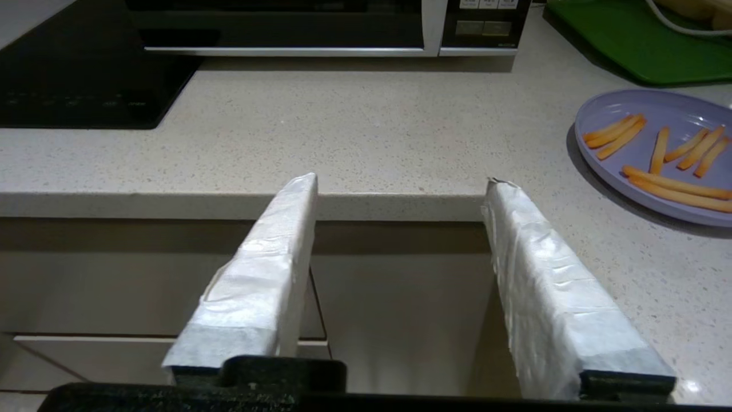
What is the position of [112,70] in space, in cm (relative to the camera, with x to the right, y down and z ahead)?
(-36.3, -19.4, 51.4)

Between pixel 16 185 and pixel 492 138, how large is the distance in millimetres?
491

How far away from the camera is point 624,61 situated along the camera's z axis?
46.1 cm

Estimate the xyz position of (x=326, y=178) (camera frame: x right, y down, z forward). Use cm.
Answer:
(-3.9, -2.7, 34.4)

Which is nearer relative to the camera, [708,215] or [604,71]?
[708,215]

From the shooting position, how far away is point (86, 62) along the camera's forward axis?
1.768ft

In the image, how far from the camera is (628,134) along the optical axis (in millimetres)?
369

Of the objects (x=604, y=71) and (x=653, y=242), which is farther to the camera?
(x=604, y=71)

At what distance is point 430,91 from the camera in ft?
1.391

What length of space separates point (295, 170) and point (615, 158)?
30.8cm

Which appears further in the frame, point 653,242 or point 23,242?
point 23,242

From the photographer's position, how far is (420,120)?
15.31 inches

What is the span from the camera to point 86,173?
1.228 ft

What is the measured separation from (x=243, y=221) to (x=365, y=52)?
259mm

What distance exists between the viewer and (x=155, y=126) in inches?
16.43

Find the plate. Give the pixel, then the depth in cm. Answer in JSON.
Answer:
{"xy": [627, 161], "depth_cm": 34.8}

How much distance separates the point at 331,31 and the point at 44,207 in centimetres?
36.6

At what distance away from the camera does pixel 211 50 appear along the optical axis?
0.464 meters
